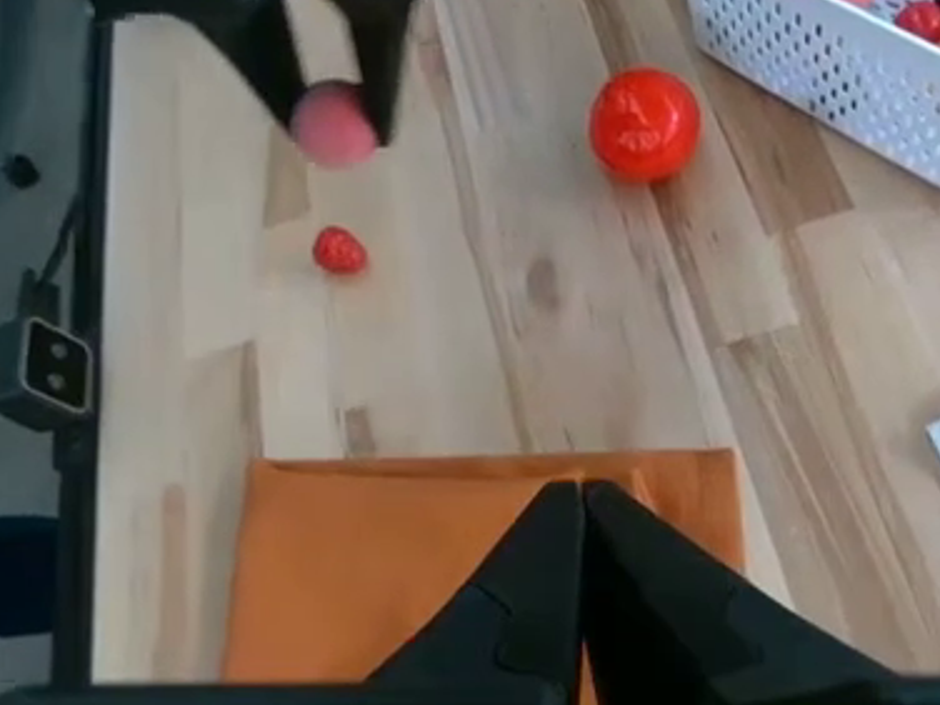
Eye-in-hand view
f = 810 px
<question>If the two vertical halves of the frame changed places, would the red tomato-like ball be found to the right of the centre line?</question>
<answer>no</answer>
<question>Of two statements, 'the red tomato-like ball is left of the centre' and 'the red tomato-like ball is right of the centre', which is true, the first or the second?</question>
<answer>the second</answer>
